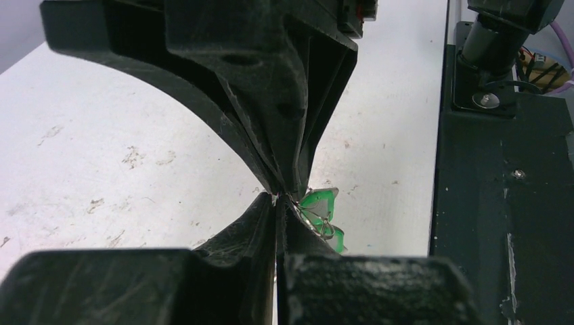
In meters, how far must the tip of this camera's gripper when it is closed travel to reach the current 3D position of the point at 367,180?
0.192

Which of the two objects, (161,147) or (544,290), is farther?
(161,147)

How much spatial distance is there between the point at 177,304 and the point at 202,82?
0.066 metres

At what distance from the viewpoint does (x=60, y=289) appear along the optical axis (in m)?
0.031

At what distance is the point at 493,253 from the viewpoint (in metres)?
0.260

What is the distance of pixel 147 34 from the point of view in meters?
0.067

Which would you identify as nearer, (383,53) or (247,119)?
(247,119)

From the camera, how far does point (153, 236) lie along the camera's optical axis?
11.82 inches

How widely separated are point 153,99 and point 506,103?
46.8 centimetres

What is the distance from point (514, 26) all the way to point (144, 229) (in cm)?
44.9

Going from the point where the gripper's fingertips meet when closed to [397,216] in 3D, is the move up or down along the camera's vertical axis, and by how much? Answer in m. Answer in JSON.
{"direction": "down", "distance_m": 0.033}

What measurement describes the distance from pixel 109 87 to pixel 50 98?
0.094 meters

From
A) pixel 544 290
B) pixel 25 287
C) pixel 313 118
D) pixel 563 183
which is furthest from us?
pixel 563 183

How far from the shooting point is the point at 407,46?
44.5 centimetres

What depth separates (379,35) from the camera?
46.8 cm

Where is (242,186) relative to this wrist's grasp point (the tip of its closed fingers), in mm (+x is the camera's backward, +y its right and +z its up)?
(-176, -42, -6)

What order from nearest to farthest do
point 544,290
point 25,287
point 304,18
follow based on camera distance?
point 25,287 < point 304,18 < point 544,290

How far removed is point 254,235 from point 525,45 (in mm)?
523

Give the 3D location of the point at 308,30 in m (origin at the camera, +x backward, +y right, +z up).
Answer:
(-0.068, 0.006, 0.032)

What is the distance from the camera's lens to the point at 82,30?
6.1cm

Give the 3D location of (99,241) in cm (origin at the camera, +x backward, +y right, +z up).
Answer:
(-30.2, -19.3, -7.8)

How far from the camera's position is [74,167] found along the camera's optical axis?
363 mm

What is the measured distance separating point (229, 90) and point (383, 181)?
261mm

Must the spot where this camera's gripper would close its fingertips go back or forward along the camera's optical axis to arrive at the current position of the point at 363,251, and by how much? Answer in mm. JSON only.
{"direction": "forward", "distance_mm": 123}

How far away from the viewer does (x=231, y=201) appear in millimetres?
316

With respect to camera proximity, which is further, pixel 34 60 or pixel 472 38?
pixel 34 60

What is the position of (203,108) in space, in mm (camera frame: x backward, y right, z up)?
(-100, -28, 20)
